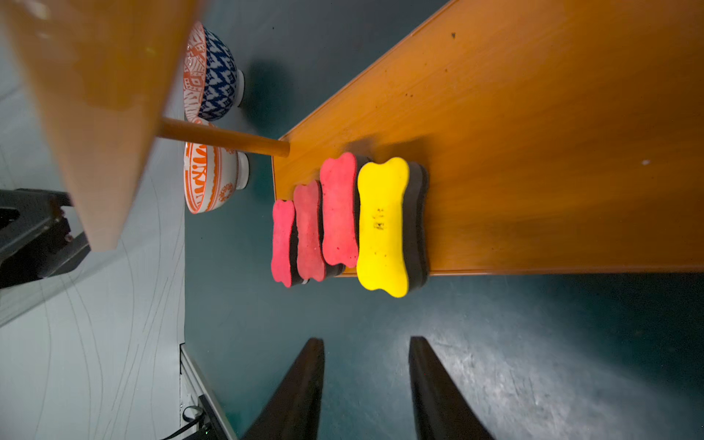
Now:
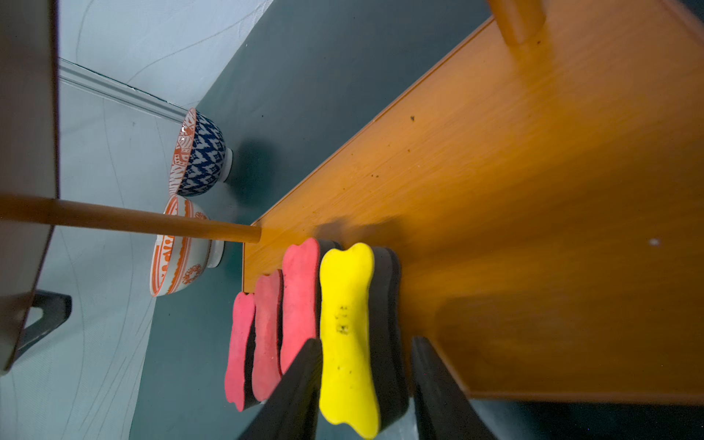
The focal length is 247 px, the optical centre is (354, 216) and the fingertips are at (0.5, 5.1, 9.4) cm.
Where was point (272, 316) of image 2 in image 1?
[312, 217]
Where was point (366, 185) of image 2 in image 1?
[399, 104]
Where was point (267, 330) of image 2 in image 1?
[309, 228]
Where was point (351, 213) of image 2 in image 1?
[383, 131]
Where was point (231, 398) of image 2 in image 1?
[279, 279]
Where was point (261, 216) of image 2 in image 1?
[288, 132]
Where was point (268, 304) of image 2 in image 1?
[308, 208]
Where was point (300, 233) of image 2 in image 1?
[331, 149]
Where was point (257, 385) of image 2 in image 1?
[302, 268]
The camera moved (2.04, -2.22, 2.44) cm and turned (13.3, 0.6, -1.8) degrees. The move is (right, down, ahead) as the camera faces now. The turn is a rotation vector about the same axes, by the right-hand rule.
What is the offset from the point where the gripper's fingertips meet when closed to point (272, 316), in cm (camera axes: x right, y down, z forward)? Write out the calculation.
Match in image 1: (312, 217)
Lens distortion: small, but non-square pixels can throw off triangulation
Depth ≈ 15.1 cm
Right of the camera ≈ -5.1 cm
Down from the camera ≈ 5.7 cm
From the fingertips = (right, down, depth) - fingertips = (-5.1, 5.7, 15.1) - (0.5, 5.1, 9.4) = (-5.6, 0.6, 5.7) cm
Is that point where the fingertips would close? no
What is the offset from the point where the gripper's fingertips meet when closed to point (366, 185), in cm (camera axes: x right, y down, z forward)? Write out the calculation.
Match in image 1: (399, 104)
Lens distortion: small, but non-square pixels can throw off triangulation
Depth ≈ 15.7 cm
Right of the camera ≈ 0.7 cm
Down from the camera ≈ -1.8 cm
From the fingertips = (right, down, depth) - fingertips = (0.7, -1.8, 15.7) - (0.5, 5.1, 9.4) = (0.2, -6.9, 6.3) cm
Is that point where the fingertips would close? no
